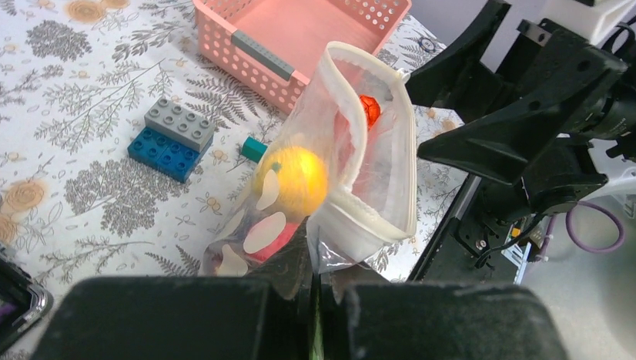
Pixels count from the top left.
line length the point at [115, 92] to the whitish zipper located at [364, 217] (cm): 39.8
line length the point at [56, 181] to the point at [54, 197] (cm): 1.7
line length the point at [333, 269] to the point at [421, 82] (cm): 25.4
line length the point at [167, 156] to the point at [562, 153] (cm): 45.0
camera-to-point at [421, 82] distance (cm): 29.7
the point at [56, 181]-to-point at [562, 153] depth gap (cm): 6.5
lens-to-whitish zipper located at [364, 217] distance (cm): 8.9
